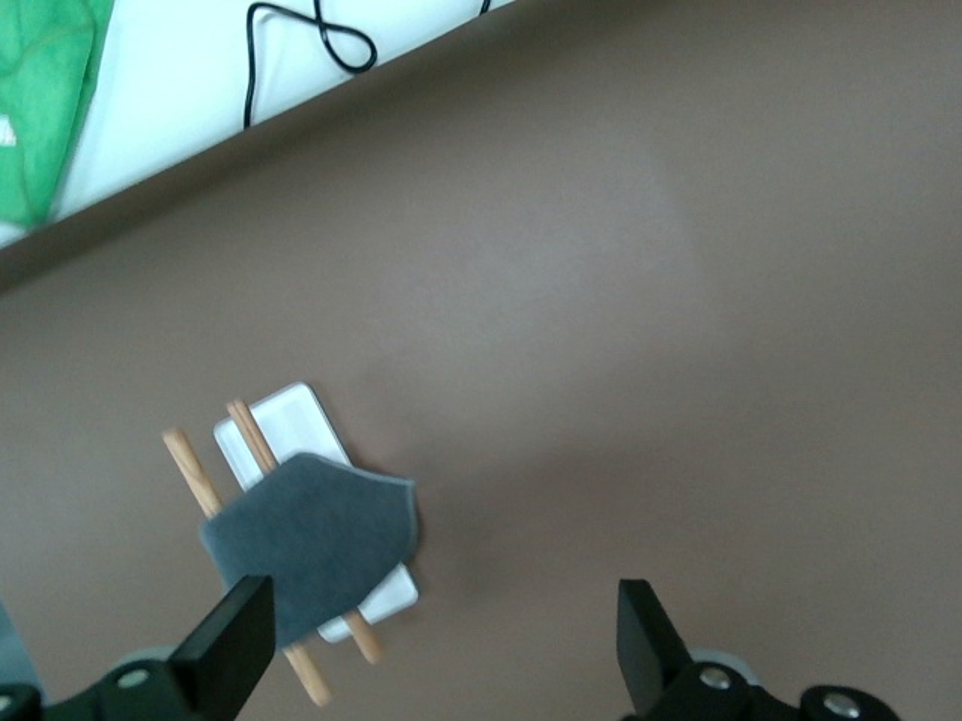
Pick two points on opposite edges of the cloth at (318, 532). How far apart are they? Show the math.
Actual size ~ 12.9 cm
Edge pixels: (271, 473), (367, 594)
Apparent size = sqrt((367 - 271)**2 + (594 - 473)**2) = 154 px
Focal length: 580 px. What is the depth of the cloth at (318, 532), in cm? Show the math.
Distance = focal length * actual size / apparent size = 580 * 12.9 / 154 = 48.6 cm
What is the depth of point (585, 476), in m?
0.56
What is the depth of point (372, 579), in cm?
49.0
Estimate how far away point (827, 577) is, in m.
0.55
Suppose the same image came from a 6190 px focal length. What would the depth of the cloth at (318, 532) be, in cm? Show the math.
Distance = focal length * actual size / apparent size = 6190 * 12.9 / 154 = 518.5 cm
